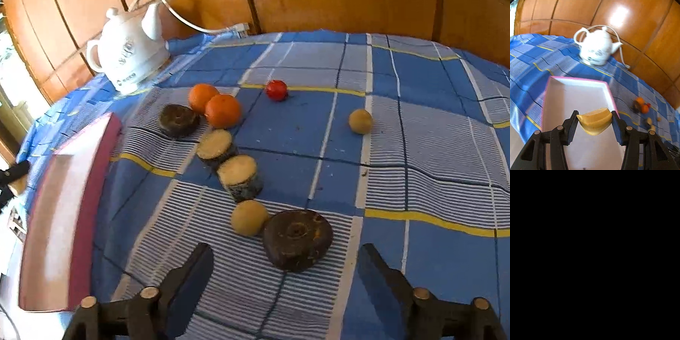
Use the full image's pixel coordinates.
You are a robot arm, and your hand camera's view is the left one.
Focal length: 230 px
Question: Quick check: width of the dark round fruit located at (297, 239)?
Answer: Roughly 0.045 m.

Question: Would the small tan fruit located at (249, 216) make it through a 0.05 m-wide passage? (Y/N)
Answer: Y.

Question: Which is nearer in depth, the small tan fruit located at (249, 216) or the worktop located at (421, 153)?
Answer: The small tan fruit.

